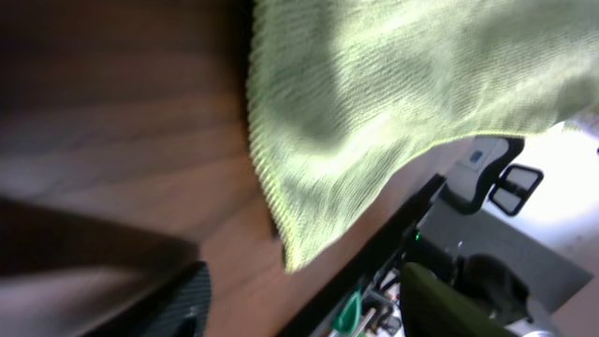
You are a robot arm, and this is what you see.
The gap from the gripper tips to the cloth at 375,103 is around 7.0 centimetres.
